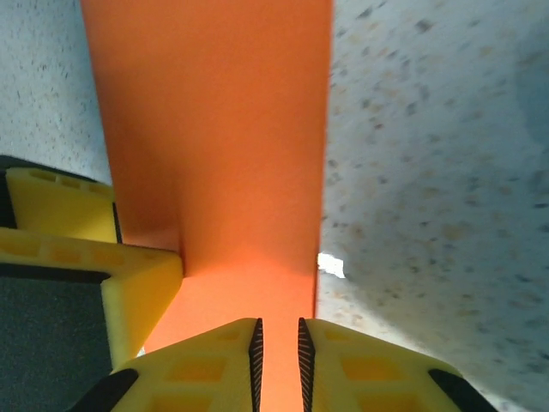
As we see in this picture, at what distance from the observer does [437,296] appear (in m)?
0.084

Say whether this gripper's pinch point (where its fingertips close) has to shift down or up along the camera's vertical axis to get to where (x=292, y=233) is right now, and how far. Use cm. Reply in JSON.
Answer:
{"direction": "up", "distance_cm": 2.7}

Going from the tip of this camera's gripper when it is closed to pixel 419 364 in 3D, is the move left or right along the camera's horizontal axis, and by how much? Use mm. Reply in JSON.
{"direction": "right", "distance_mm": 26}

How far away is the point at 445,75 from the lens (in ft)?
0.227

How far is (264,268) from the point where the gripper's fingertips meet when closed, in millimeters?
28

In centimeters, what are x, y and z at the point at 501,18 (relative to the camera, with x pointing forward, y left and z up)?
(6.1, -4.1, 3.5)

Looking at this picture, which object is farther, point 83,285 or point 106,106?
point 106,106

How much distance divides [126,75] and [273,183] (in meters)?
0.062

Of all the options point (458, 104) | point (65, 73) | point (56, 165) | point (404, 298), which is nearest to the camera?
point (458, 104)

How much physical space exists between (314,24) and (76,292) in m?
0.091

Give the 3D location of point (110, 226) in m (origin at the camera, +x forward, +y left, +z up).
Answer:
(0.151, 0.075, -0.008)

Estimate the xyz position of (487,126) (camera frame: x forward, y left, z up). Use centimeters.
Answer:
(6.7, -4.3, 1.7)

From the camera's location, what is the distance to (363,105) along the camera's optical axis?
82mm

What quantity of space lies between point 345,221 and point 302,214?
1.4cm

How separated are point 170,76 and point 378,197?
0.245ft

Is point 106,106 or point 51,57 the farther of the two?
point 51,57

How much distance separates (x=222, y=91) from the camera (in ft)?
0.333

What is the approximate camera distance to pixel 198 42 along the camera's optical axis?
10.0 cm

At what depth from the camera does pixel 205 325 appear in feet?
0.452

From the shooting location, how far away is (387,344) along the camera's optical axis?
0.071m

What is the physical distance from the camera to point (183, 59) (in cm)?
10.3

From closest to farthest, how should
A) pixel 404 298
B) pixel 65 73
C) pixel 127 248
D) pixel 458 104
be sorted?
pixel 458 104 → pixel 404 298 → pixel 127 248 → pixel 65 73

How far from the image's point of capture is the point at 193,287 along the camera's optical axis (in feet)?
0.435

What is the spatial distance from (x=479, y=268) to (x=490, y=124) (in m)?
0.032

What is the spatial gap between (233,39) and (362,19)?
1.47 inches

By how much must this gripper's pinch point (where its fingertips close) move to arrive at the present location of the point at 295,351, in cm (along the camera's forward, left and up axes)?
(2.9, -0.6, -1.7)

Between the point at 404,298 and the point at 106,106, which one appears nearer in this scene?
the point at 404,298
